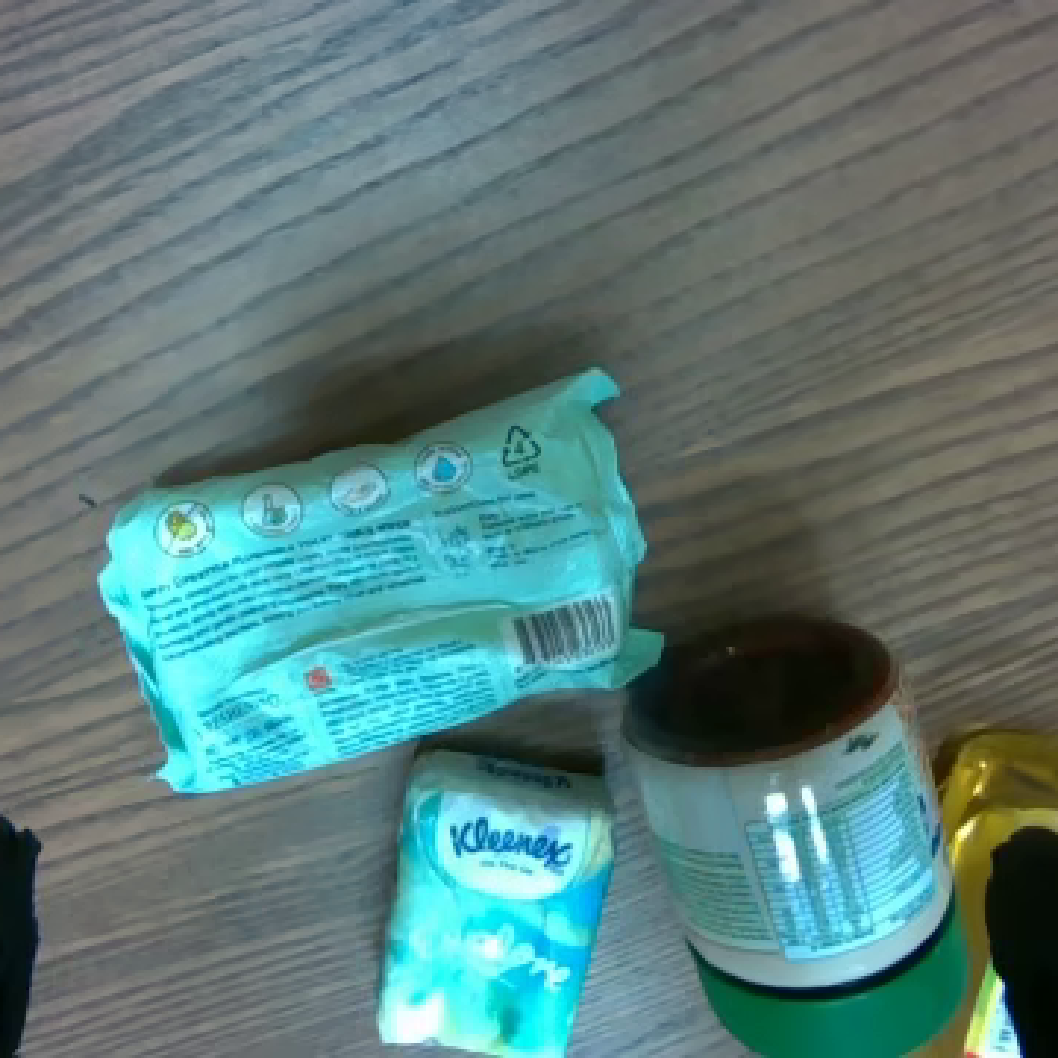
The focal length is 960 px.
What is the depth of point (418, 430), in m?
0.23
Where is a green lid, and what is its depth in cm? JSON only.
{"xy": [789, 1015], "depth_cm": 21.0}
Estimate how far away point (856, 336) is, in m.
0.24
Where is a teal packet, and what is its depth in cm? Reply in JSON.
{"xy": [371, 589], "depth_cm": 21.6}
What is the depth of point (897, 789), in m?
0.20
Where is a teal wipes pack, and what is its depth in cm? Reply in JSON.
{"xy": [506, 847], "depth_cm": 23.1}
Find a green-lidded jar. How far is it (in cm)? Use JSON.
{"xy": [768, 730], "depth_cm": 20.1}
